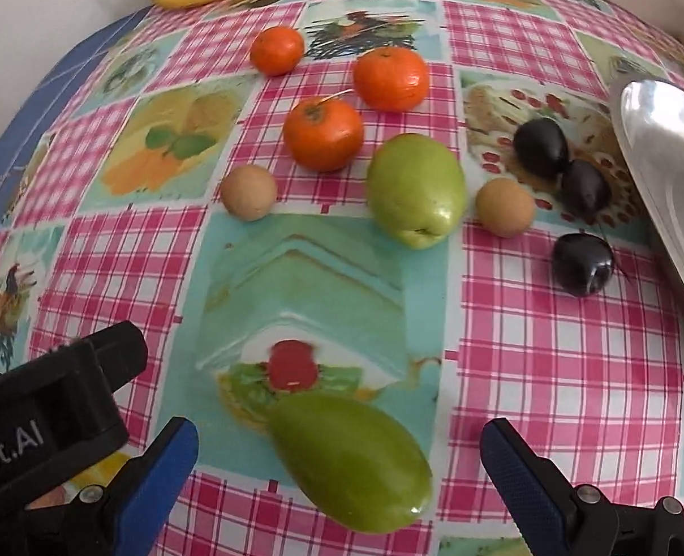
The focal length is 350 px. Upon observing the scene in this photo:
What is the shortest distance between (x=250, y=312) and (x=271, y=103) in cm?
13.6

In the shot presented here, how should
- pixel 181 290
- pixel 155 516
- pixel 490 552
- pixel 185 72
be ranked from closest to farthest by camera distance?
1. pixel 155 516
2. pixel 490 552
3. pixel 181 290
4. pixel 185 72

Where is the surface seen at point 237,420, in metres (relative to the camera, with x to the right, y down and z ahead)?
(-0.041, 0.055, 0.124)

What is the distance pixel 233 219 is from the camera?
0.162 m

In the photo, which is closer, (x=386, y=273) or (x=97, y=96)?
(x=386, y=273)

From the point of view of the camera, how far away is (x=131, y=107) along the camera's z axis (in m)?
0.231

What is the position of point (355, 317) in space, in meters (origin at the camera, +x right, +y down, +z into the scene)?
(0.005, 0.015, 0.134)

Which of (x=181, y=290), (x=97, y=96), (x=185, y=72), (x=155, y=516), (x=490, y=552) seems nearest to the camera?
(x=155, y=516)

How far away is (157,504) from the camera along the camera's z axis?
2.65 inches

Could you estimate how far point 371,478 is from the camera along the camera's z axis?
0.268ft

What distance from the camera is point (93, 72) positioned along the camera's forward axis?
1.003ft

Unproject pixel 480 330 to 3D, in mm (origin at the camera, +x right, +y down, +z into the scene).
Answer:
(54, 19, 126)

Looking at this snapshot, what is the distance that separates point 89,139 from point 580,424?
38.8cm

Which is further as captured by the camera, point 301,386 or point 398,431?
point 301,386

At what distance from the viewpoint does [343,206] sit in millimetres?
157

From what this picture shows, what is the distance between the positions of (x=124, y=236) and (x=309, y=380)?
0.139 meters

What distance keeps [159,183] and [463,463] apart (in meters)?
0.212

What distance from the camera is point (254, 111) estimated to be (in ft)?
0.641

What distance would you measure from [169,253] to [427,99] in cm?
16.6

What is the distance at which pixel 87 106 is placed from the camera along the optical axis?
0.261 m

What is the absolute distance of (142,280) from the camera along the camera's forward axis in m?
0.158

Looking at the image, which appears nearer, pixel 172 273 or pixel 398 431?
pixel 398 431

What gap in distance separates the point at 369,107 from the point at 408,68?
37 millimetres
